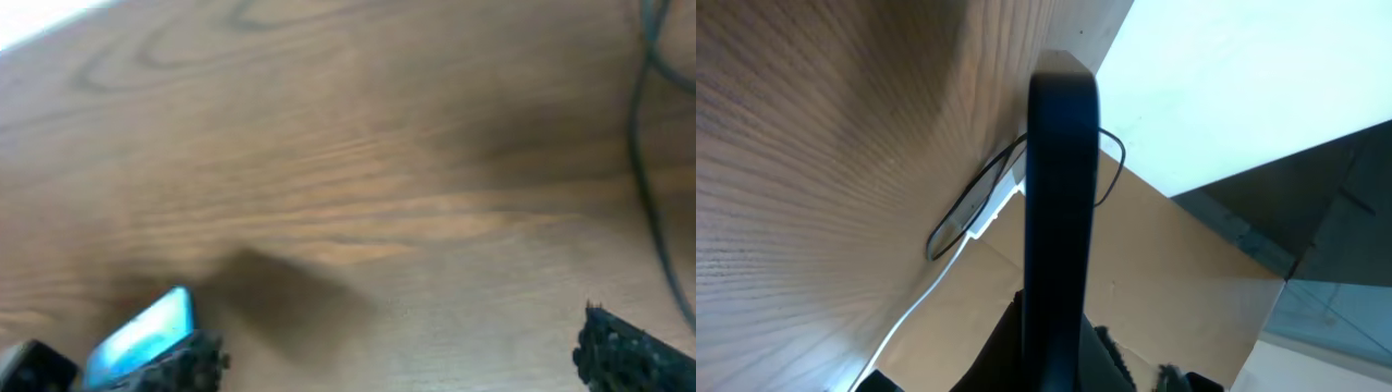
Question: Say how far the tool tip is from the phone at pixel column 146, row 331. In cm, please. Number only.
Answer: 22.0

